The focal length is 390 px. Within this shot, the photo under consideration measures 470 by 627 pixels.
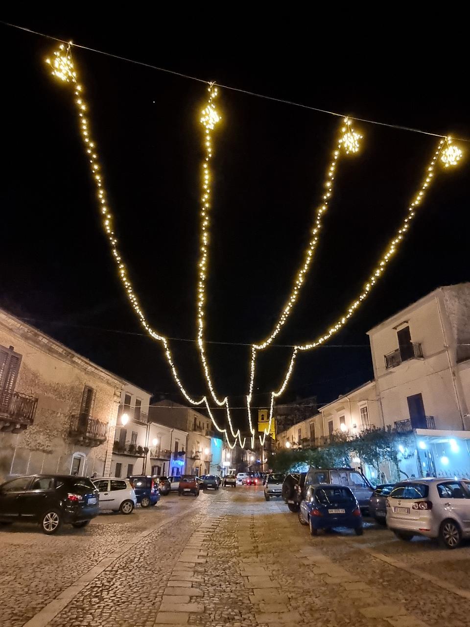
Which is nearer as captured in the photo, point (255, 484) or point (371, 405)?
point (371, 405)

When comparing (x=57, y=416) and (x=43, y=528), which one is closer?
(x=43, y=528)

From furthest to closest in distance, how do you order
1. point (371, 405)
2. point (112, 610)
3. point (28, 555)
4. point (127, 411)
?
1. point (127, 411)
2. point (371, 405)
3. point (28, 555)
4. point (112, 610)

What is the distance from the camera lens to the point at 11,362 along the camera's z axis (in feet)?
48.2

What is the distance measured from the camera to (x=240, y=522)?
41.4ft

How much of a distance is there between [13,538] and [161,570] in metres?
4.68

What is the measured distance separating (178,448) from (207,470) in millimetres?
15220

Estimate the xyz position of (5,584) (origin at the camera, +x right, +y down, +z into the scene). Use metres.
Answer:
(-2.97, 3.50, 5.06)

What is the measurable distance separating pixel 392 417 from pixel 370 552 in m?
14.5

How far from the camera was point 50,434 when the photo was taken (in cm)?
1709

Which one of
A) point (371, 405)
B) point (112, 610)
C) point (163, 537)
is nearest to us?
point (112, 610)

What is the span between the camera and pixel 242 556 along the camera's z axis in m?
7.19

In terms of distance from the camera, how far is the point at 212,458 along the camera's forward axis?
6100 centimetres

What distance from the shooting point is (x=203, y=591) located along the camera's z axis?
493 centimetres

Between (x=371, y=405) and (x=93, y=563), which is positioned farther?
(x=371, y=405)

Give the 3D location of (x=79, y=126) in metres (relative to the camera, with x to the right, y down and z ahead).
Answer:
(-2.93, -3.53, 7.39)

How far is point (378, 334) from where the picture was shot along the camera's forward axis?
74.3 ft

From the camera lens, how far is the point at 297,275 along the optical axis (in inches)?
438

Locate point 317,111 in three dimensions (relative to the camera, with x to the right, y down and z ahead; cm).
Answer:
(157, -381, 741)

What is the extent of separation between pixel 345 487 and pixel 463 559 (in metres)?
3.61

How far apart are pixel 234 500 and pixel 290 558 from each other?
17.6 m

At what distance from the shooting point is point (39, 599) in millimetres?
4480

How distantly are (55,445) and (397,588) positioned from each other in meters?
16.2
